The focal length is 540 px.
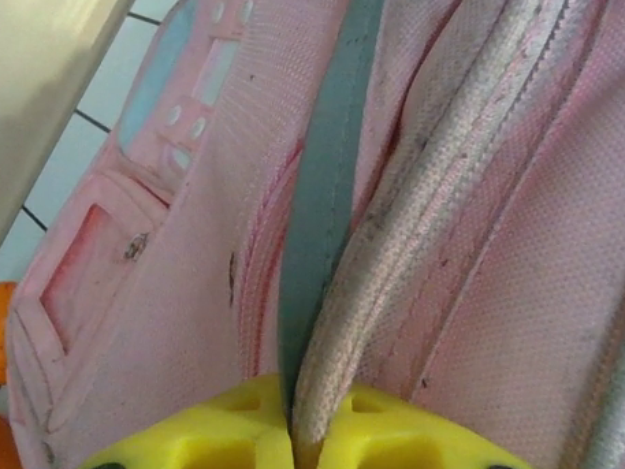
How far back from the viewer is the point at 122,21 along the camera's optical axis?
471 millimetres

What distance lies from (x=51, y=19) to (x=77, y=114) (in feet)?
0.277

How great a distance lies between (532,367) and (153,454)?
0.061m

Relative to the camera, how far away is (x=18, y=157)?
0.483 metres

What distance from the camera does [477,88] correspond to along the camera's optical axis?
0.300ft

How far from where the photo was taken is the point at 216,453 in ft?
0.239

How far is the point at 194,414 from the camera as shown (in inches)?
3.04

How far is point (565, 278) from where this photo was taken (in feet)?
0.302

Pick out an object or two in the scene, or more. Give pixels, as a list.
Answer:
- grey band [327, 196]

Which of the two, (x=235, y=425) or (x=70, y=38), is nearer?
(x=235, y=425)

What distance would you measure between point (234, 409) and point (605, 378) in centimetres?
5.6

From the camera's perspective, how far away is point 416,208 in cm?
9.0

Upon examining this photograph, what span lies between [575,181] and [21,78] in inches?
19.21

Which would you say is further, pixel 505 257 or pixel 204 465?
pixel 505 257

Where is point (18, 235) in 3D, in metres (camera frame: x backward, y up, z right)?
(-0.464, -0.001, -0.261)

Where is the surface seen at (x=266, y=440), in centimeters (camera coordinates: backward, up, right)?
(-7.1, -2.7, -0.6)

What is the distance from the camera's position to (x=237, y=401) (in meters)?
0.082

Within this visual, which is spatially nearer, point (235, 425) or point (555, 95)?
point (235, 425)
